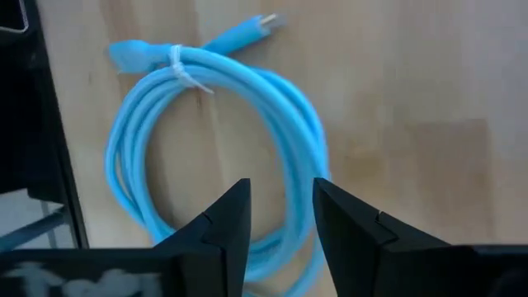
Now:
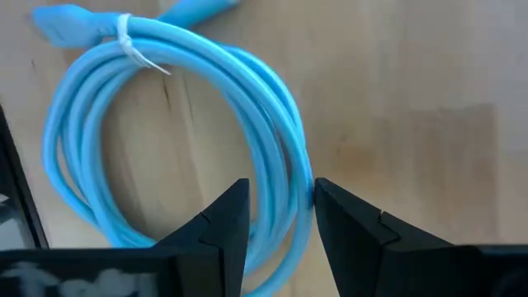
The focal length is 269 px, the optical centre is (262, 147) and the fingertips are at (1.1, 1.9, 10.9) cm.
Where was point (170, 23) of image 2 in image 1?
[212, 51]
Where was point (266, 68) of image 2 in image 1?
[291, 87]
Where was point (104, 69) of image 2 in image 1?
[157, 90]
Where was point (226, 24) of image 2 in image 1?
[260, 51]
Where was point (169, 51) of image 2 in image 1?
[211, 74]
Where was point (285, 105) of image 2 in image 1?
[306, 118]
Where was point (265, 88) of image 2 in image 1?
[290, 104]
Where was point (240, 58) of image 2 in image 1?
[271, 79]
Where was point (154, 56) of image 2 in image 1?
[200, 78]
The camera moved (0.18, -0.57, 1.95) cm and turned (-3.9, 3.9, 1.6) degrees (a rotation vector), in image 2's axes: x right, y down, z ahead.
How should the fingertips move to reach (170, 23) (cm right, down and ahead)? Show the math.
Match in image 1: (212, 51)
Lens distortion: small
With the camera's turn undone = (212, 51) rotated by (3.9, -3.9, -1.6) degrees = (188, 30)
Disparity in x = 188 − 170 = 18 px
Pixels from centre = 188 − 262 = -74 px
Depth = (focal length × move right − pixels from centre × move ahead) / disparity = (269 × 0.18 − (-74) × 1.95) / 18 = (48.42 − (-144.3)) / 18 = 192.72 / 18 = 10.7 cm
Right of the camera = (x − centre x) × depth / focal length = (170 − 262) × 10.7 / 269 = -3.7 cm
Down from the camera = (y − centre y) × depth / focal length = (23 − 147) × 10.7 / 269 = -4.9 cm
From the fingertips = (right, down, depth) − fingertips = (-3.7, -4.9, 10.7) − (1.1, 1.9, 10.9) = (-4.8, -6.8, -0.2) cm
Between the fingers? no
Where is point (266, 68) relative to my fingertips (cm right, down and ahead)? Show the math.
Match in image 1: (291, 87)
Lens distortion: small
With the camera's turn undone = (291, 87) rotated by (3.9, -3.9, -1.6) degrees = (271, 67)
Disparity in x = 271 − 266 = 5 px, too small to triangulate
Depth ≈ 10.9 cm
Right of the camera = (x − centre x) × depth / focal length = (266 − 262) × 10.9 / 269 = 0.2 cm
Down from the camera = (y − centre y) × depth / focal length = (68 − 147) × 10.9 / 269 = -3.2 cm
From the fingertips = (right, down, depth) − fingertips = (0.2, -3.2, 10.9) − (1.1, 1.9, 10.9) = (-0.9, -5.1, 0.0) cm
Between the fingers? no
